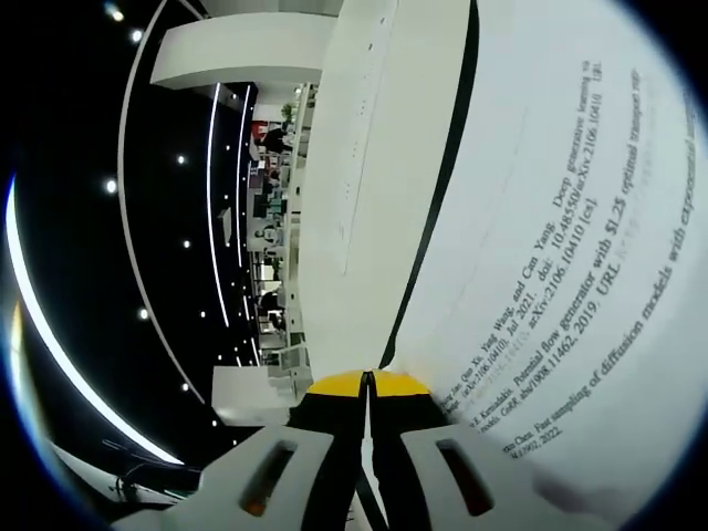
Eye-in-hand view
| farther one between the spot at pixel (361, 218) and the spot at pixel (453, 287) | The spot at pixel (361, 218). |
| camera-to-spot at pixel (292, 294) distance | 2.518 meters. |
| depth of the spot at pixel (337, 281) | 0.270 meters. |
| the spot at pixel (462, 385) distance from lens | 0.067 meters. |
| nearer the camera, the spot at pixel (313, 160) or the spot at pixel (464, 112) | The spot at pixel (464, 112). |
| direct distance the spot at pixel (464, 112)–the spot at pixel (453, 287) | 0.070 meters. |
